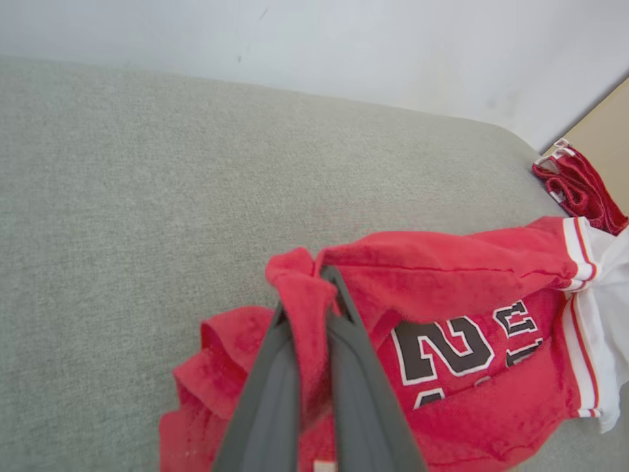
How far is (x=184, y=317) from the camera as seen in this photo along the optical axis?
161 millimetres

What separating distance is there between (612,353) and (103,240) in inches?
14.39

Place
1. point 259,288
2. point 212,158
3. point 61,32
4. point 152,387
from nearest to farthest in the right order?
point 152,387 < point 259,288 < point 212,158 < point 61,32

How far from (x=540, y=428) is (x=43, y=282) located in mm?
284

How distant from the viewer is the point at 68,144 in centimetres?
20.4

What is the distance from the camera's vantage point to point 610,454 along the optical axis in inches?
8.83

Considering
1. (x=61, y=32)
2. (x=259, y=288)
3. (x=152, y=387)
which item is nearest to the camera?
(x=152, y=387)

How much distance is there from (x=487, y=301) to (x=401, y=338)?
2.11 inches

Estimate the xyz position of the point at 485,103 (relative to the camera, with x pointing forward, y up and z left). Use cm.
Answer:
(92.8, 38.5, -49.9)

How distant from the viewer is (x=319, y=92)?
68.7cm

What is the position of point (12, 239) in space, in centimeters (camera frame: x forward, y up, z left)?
(15.4, -0.2, 15.3)

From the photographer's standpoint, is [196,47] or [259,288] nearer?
[259,288]

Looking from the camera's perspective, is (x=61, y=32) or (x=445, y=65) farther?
(x=445, y=65)

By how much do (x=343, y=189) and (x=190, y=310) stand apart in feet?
0.515

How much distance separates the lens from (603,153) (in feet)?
3.799

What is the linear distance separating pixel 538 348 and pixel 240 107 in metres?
0.323

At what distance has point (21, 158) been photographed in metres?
0.185

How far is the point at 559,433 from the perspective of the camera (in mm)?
213

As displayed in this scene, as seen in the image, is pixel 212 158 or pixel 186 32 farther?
pixel 186 32

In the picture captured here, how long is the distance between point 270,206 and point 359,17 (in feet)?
1.767

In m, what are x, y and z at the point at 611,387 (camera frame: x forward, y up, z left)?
(0.223, -0.107, -0.209)

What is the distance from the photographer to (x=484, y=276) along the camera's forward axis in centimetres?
16.5

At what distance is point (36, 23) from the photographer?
0.409 m
